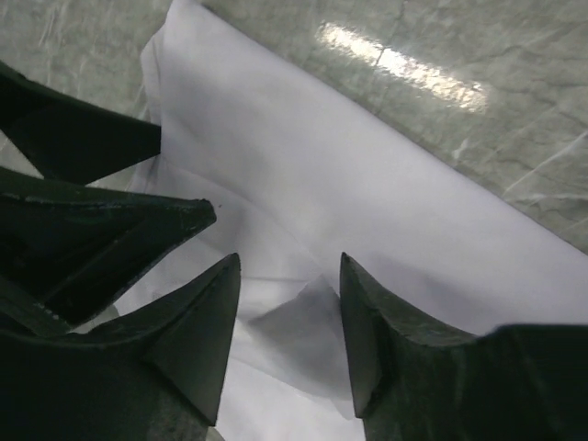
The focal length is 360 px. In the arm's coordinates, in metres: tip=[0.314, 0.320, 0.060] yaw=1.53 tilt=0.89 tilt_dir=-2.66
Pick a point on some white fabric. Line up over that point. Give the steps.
White fabric: pixel (307, 178)
Spot straight below the gripper: (337, 244)
Error right in the picture ≈ -0.017 m
Error up in the picture ≈ 0.033 m
Picture right, in the arm's axes = (cos(yaw), sin(yaw)) = (cos(1.53), sin(1.53)) = (0.041, 0.999)
Picture up, in the arm's axes = (-sin(yaw), cos(yaw)) = (-0.999, 0.041)
Move = error right * picture right + error up * picture up = -0.017 * (0.041, 0.999) + 0.033 * (-0.999, 0.041) = (-0.034, -0.016) m
New position = tip + move = (0.314, 0.320) + (-0.034, -0.016) = (0.280, 0.304) m
Length of the move = sqrt((-0.034)^2 + (-0.016)^2) = 0.038 m
Already lined up (within 0.02 m)? 0.038 >= 0.02, so no
